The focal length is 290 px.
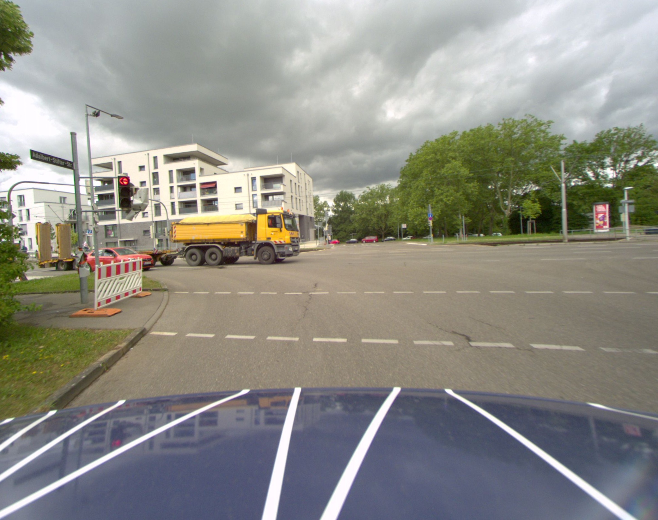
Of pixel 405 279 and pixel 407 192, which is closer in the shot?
pixel 405 279

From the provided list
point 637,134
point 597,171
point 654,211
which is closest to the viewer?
point 637,134

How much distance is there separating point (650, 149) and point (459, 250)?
42618 mm

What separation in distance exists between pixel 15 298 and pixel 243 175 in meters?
46.8

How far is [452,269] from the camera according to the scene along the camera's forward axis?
40.2 feet

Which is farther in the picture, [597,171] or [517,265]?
[597,171]

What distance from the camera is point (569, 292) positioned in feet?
24.9

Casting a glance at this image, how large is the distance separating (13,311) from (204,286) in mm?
5912

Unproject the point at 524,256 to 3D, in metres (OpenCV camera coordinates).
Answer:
(9.80, -0.26, 16.20)

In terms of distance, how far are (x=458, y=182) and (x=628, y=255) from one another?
33531mm

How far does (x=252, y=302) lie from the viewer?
762 cm

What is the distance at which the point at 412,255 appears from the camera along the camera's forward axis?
20.1 m

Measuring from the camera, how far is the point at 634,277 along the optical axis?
9.35 m

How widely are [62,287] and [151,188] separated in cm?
4727

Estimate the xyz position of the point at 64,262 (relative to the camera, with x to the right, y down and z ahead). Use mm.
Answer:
(-17999, 221, 18076)

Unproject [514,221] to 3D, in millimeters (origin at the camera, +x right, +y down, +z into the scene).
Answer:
(39782, -8576, 68566)

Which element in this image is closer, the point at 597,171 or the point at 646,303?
the point at 646,303

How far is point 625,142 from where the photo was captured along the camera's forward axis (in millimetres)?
46585

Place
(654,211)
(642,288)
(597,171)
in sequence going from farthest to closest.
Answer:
(654,211)
(597,171)
(642,288)

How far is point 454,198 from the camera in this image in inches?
1744

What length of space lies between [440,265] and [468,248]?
1395cm

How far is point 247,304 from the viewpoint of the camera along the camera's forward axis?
7349 mm

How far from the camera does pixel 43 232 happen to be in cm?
1851
